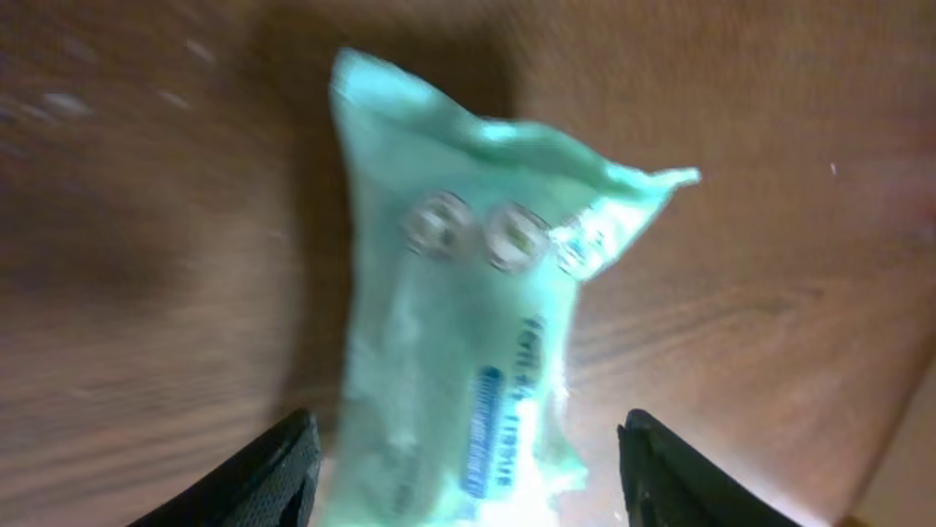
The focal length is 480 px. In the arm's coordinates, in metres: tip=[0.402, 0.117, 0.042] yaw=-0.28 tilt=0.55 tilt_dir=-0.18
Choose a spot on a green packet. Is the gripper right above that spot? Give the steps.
Green packet: at (499, 212)
Going straight down, the gripper lands at: (431, 399)
Gap right in the picture: about 0.017 m
Gap up in the picture: about 0.040 m
Picture right, in the arm's axes = (cos(yaw), sin(yaw)) = (cos(-0.28), sin(-0.28)) = (0.961, -0.276)
Picture up, in the arm's axes = (-sin(yaw), cos(yaw)) = (0.276, 0.961)
Move = gap right * picture right + gap up * picture up = 0.017 * (0.961, -0.276) + 0.040 * (0.276, 0.961) = (0.027, 0.034) m
New position = tip + move = (0.402, 0.117) + (0.027, 0.034) = (0.429, 0.151) m
Length of the move = sqrt(0.027^2 + 0.034^2) = 0.043 m
Lined up (within 0.02 m)? 0.043 >= 0.02, so no
